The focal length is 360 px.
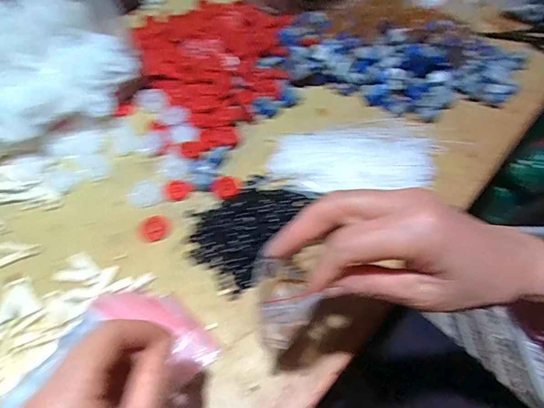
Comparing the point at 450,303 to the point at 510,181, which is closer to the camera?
the point at 450,303

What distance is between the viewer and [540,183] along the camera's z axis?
791 mm

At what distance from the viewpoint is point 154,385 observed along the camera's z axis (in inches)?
8.46

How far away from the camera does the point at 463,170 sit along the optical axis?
0.466 meters

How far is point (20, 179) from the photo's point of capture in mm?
442

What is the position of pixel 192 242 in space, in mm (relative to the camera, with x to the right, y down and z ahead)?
(-87, 42, 400)

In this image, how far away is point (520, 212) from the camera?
923mm

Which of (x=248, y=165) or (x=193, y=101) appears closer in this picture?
(x=248, y=165)

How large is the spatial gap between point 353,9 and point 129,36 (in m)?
0.353

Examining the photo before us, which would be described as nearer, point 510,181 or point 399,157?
point 399,157

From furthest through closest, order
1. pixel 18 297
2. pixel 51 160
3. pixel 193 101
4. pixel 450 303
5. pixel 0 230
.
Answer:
pixel 193 101 > pixel 51 160 > pixel 0 230 > pixel 18 297 > pixel 450 303

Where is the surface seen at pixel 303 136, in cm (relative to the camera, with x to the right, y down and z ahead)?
(4.3, -9.3, 49.9)

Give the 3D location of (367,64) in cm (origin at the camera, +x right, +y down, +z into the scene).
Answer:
(14.3, -20.9, 54.4)

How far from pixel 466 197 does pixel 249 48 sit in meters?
0.402

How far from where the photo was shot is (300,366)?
0.323 metres

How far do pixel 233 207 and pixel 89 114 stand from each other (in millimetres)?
244

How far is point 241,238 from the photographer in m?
0.387

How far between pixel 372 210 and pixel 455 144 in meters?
0.354

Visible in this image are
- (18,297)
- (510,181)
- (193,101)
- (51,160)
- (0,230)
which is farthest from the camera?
(510,181)

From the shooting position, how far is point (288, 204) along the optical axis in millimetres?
425

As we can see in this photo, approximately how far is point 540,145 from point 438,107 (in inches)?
14.75

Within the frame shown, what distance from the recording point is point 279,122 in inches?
20.66

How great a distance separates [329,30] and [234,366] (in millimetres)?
537
